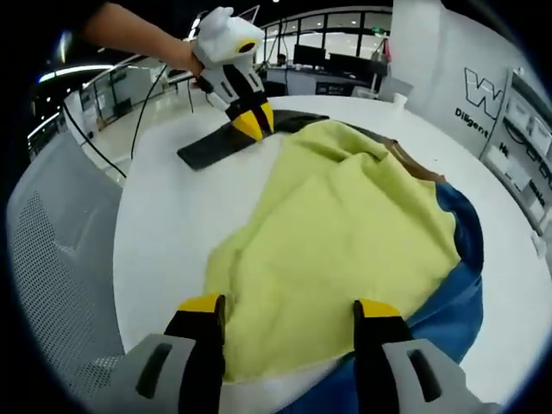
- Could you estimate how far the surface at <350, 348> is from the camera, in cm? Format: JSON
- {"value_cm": 9.7}
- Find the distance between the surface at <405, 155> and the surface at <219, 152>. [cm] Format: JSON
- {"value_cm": 31.8}
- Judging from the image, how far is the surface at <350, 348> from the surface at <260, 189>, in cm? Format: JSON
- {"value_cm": 17.3}
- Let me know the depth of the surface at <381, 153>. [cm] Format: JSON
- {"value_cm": 19.8}
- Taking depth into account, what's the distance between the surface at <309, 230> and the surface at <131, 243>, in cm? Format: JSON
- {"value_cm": 18.8}
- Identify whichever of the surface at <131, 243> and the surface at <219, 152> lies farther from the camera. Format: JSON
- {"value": "surface at <219, 152>"}
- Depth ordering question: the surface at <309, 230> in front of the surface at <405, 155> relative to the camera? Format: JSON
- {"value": true}
